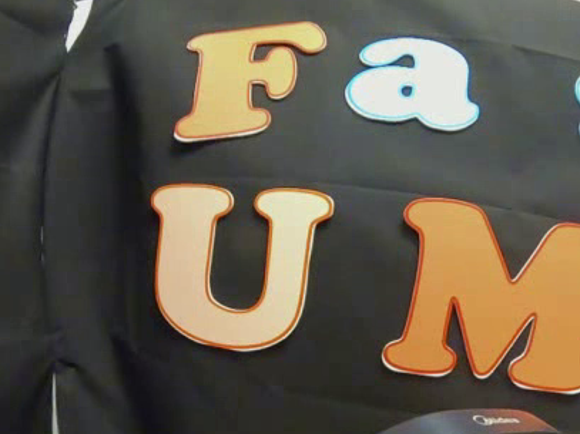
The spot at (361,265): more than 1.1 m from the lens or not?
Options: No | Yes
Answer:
No
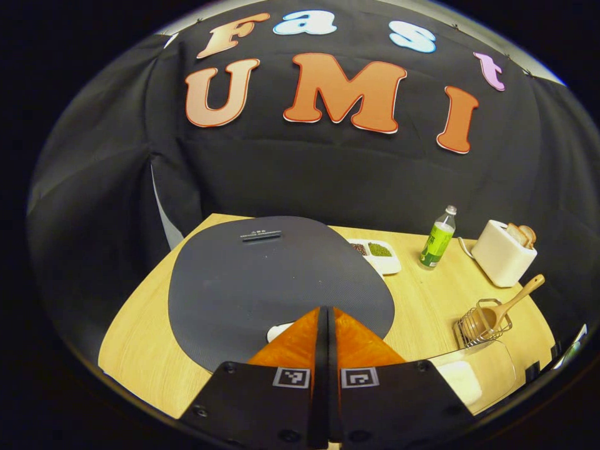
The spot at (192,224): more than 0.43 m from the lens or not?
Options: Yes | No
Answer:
Yes
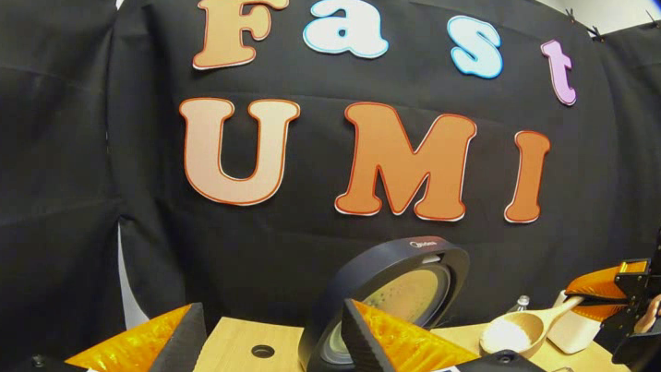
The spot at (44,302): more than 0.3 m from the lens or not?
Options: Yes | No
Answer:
Yes
